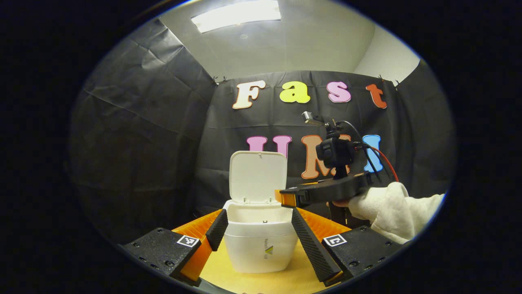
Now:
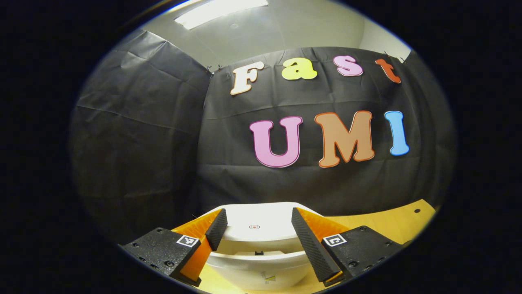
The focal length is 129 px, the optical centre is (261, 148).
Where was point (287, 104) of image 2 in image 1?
[281, 124]
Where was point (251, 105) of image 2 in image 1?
[250, 121]
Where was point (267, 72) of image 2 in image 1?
[267, 92]
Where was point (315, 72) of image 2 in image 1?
[309, 97]
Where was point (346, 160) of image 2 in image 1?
[324, 174]
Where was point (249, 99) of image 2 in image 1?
[249, 115]
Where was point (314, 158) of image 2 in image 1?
[298, 170]
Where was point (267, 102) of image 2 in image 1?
[264, 120]
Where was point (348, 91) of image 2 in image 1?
[334, 116]
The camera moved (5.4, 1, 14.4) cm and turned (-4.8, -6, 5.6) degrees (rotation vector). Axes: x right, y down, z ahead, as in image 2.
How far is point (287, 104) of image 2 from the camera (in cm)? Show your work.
Match in image 1: (281, 124)
Lens distortion: too large to triangulate
Depth by eye ≈ 69.6 cm
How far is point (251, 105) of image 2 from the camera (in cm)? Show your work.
Match in image 1: (250, 121)
Lens distortion: too large to triangulate
Depth by eye ≈ 79.3 cm
